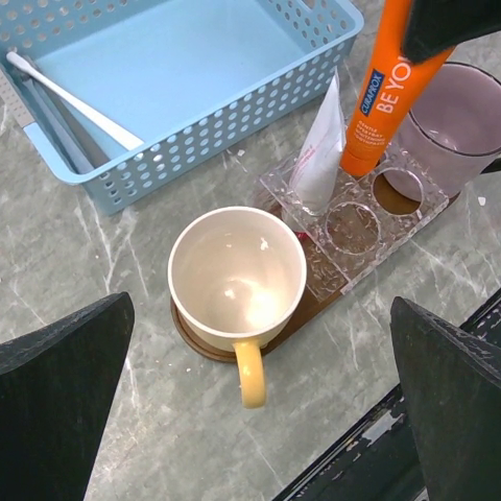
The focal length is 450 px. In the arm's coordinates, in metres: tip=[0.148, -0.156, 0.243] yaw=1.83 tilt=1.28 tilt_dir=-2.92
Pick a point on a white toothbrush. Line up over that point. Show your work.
White toothbrush: pixel (99, 119)
Going straight down, the gripper lands at: (242, 359)
Error right in the image ≈ -0.136 m
Error up in the image ≈ 0.233 m
Image right, in the arm's axes = (cos(yaw), sin(yaw)) = (cos(1.83), sin(1.83)) = (-0.256, 0.967)
Image up, in the arm's axes = (-sin(yaw), cos(yaw)) = (-0.967, -0.256)
Move = error right × image right + error up × image up = -0.136 × (-0.256, 0.967) + 0.233 × (-0.967, -0.256) = (-0.190, -0.191) m
Target = tip + move = (0.148, -0.156) + (-0.190, -0.191) = (-0.042, -0.347) m
Length of the move = √((-0.190)² + (-0.191)²) = 0.269 m
Lined up before moving (within 0.02 m)? 0.269 ≥ 0.02, so no
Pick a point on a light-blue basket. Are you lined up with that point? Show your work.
Light-blue basket: pixel (195, 68)
Going straight down, the gripper lands at: (242, 359)
Error right in the image ≈ -0.054 m
Error up in the image ≈ 0.312 m
Image right, in the arm's axes = (cos(yaw), sin(yaw)) = (cos(1.83), sin(1.83)) = (-0.256, 0.967)
Image up, in the arm's axes = (-sin(yaw), cos(yaw)) = (-0.967, -0.256)
Move = error right × image right + error up × image up = -0.054 × (-0.256, 0.967) + 0.312 × (-0.967, -0.256) = (-0.288, -0.132) m
Target = tip + move = (0.148, -0.156) + (-0.288, -0.132) = (-0.140, -0.288) m
Length of the move = √((-0.288)² + (-0.132)²) = 0.317 m
Lined up (within 0.02 m)? 0.317 ≥ 0.02, so no
